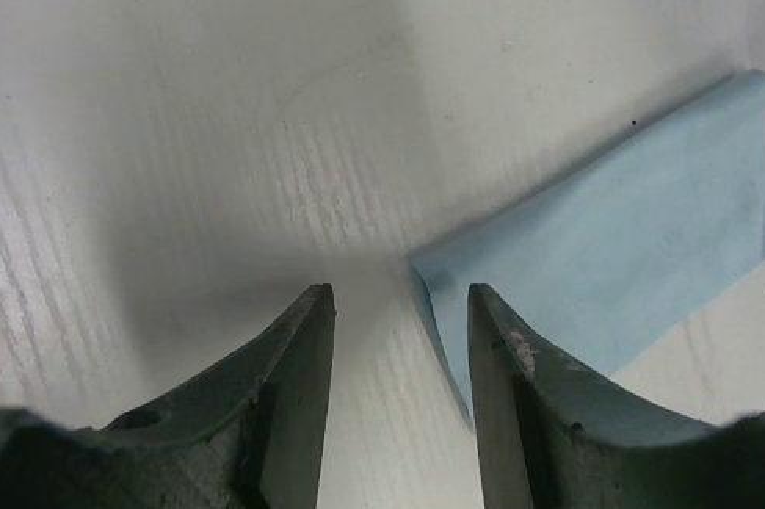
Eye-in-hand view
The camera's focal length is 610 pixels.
Measured sideways from the fingers, the position of the blue case at pixel (634, 252) is 7.4 centimetres to the right.
The along-axis distance from the fingertips to the blue case at pixel (634, 252) works out to 3.4 centimetres.
